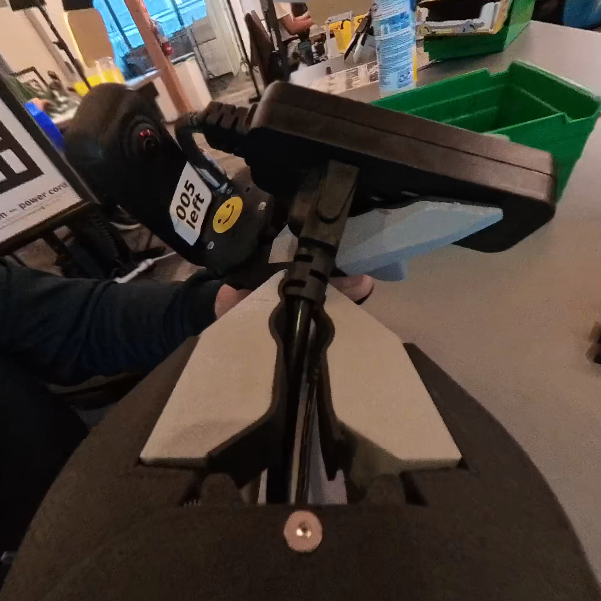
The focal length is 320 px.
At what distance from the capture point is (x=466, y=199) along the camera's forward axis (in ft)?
0.401

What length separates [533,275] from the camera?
304mm

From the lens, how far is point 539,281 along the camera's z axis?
29.8 centimetres

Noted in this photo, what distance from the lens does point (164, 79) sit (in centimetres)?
415.4

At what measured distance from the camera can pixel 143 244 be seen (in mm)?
2291

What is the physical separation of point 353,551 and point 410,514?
0.011 meters

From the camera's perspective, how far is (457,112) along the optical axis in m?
0.477

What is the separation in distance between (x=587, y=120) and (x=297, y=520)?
1.347 ft

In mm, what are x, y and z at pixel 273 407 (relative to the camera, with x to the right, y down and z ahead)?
(-6, 25, 73)

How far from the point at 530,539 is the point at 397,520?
0.022 metres

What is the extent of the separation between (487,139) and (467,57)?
39.63 inches

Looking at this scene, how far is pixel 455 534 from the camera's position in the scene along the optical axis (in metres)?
0.049

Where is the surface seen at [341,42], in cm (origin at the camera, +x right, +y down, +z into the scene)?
(18.4, -118.1, 151.7)

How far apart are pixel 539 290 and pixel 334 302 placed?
10.60 inches

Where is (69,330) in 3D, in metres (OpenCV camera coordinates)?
(-0.244, 0.032, 0.342)

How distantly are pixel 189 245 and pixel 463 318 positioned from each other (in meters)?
0.239

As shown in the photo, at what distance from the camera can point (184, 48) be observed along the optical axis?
4864 mm

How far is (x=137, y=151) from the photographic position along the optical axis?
0.155 metres
